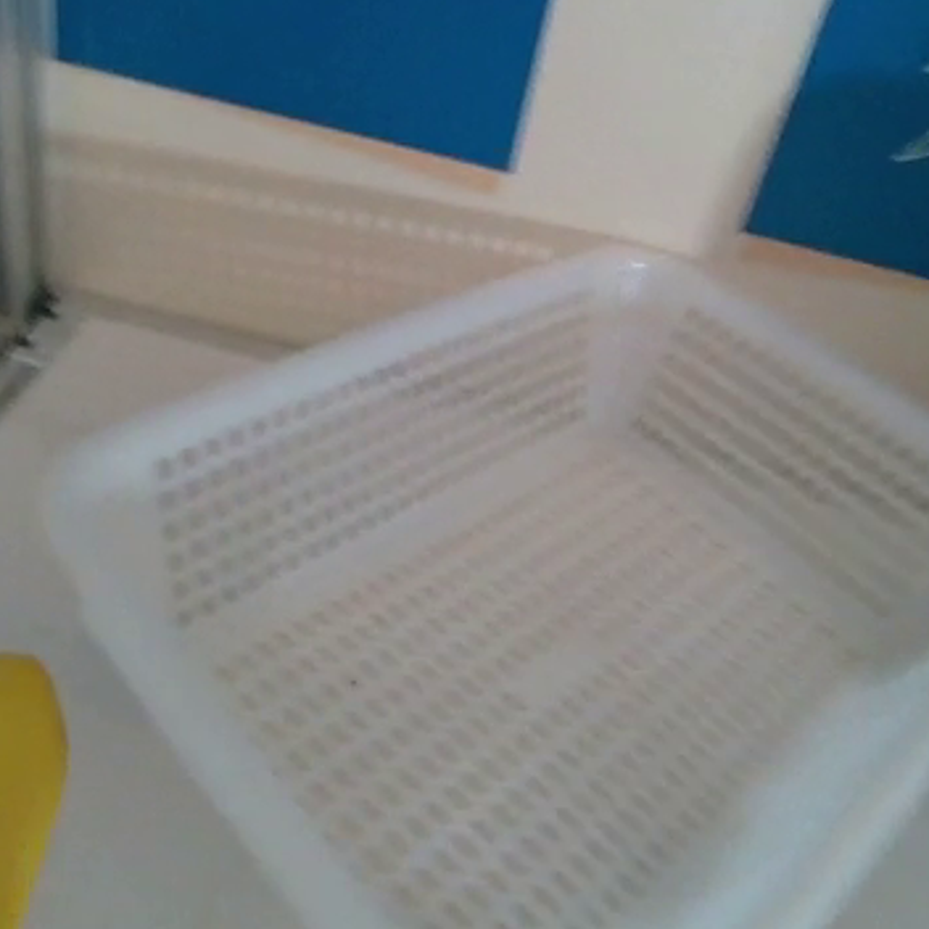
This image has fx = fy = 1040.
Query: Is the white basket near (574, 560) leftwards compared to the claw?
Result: nope
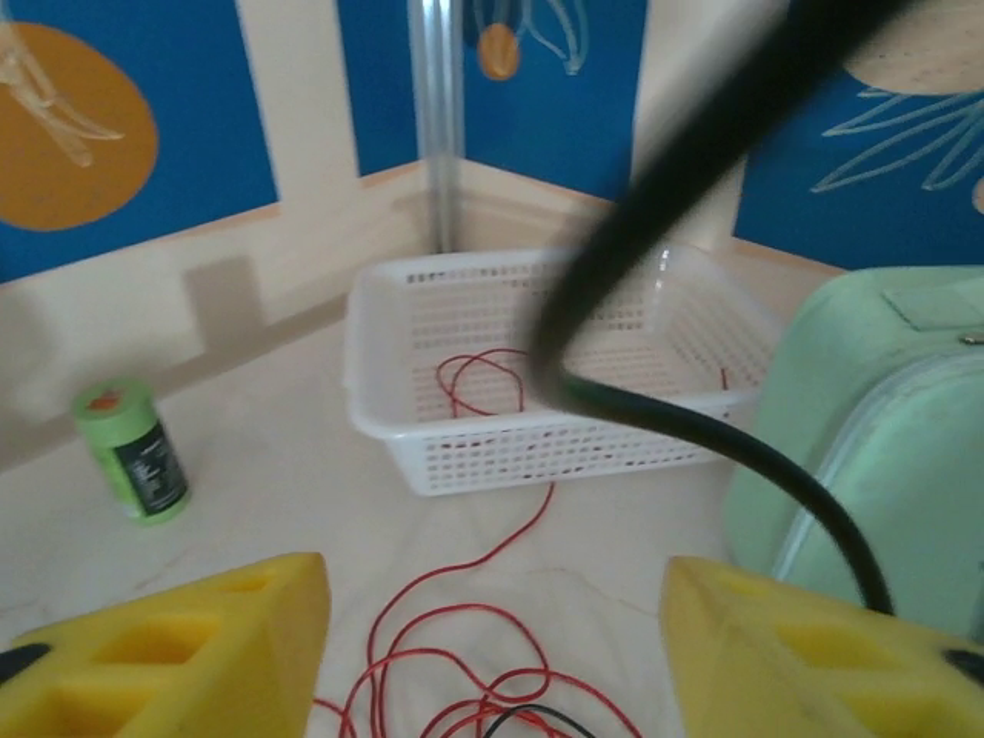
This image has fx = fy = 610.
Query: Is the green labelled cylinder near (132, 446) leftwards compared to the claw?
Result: yep
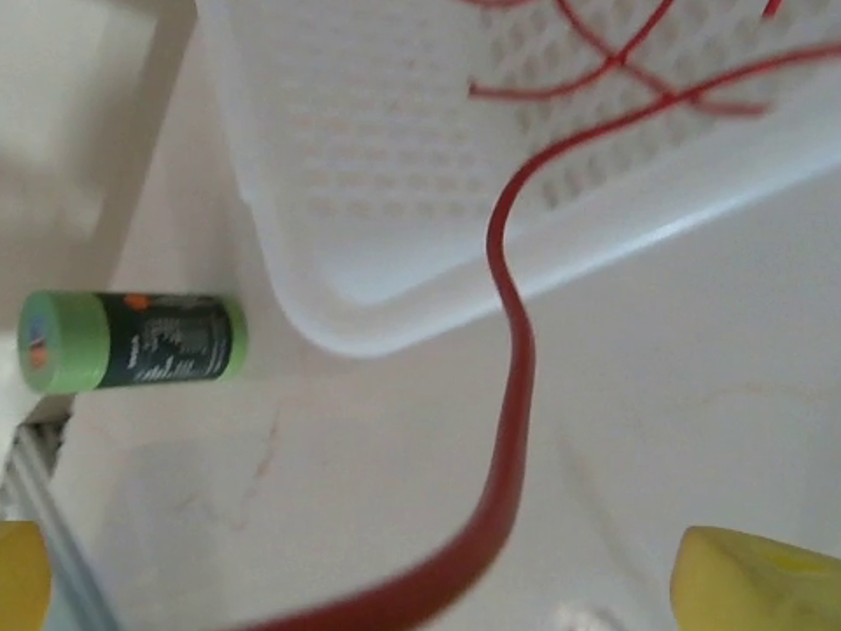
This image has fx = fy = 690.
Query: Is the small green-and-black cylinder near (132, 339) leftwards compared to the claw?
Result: yep
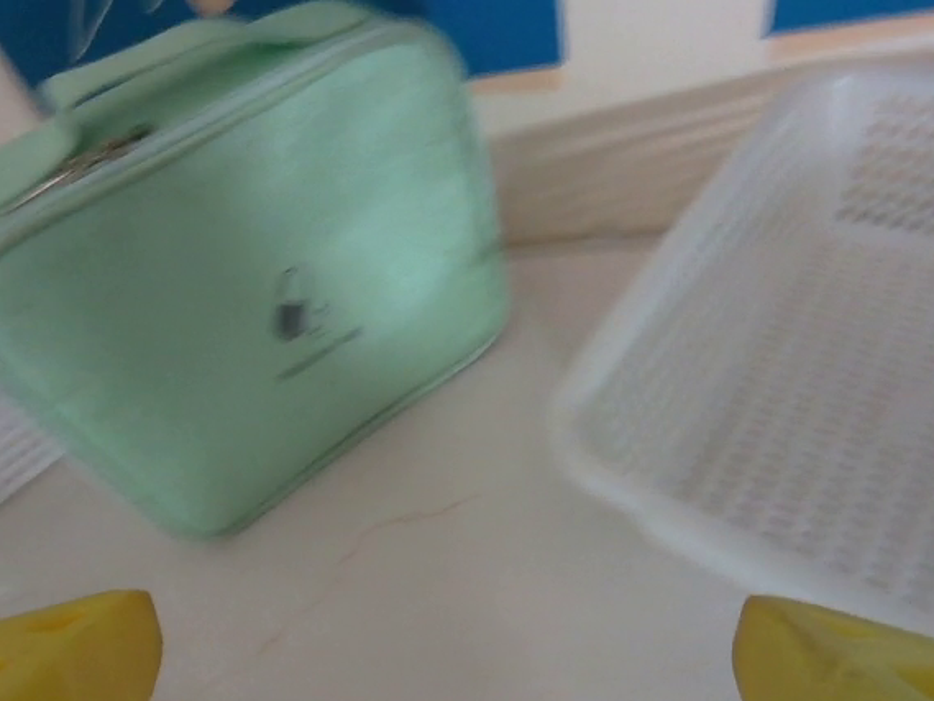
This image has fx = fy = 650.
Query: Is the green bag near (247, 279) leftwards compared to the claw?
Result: yep
